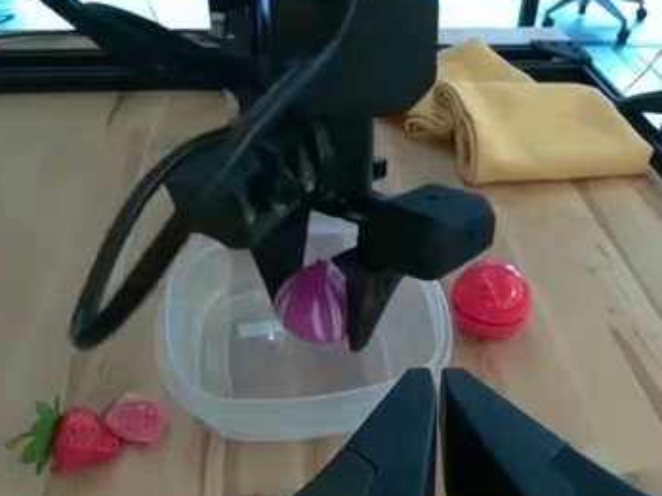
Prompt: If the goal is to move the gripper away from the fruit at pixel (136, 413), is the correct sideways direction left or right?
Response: Right.

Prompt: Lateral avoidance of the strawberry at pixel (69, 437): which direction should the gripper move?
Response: Right.

